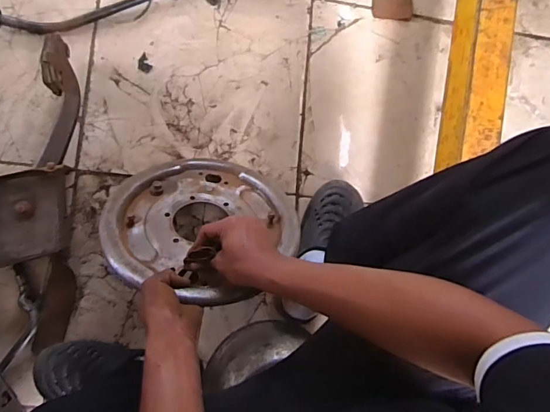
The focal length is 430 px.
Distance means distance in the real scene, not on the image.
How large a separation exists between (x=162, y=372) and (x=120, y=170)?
1.298ft

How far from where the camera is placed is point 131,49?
74.5cm

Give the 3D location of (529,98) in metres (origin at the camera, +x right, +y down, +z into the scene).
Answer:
(0.519, -0.220, 0.920)

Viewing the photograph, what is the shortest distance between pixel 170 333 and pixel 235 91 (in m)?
0.477

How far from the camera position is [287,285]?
465 millimetres

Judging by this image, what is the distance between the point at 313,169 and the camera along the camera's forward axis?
31.74 inches

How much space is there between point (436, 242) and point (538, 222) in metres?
0.100

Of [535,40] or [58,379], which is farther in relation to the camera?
[535,40]

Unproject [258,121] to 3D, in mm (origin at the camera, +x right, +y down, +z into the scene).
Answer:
(-33, -157, 790)

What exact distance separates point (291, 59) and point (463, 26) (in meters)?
0.296

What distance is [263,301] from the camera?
75.3cm

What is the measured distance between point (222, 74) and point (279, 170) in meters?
0.206

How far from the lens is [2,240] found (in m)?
0.607

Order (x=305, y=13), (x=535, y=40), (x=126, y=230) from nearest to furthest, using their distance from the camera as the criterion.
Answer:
(x=126, y=230)
(x=305, y=13)
(x=535, y=40)

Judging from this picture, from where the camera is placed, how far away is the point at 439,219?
506 mm

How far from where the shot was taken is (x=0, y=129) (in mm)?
676

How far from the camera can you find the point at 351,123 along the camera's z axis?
0.837 meters

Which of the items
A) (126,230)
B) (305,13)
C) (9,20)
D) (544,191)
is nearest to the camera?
(544,191)

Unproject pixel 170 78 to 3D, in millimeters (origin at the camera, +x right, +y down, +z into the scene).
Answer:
(-189, -232, 758)

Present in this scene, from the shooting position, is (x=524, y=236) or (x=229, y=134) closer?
(x=524, y=236)

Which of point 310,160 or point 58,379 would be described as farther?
point 310,160

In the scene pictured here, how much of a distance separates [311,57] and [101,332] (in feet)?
2.064

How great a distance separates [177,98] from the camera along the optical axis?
0.760m
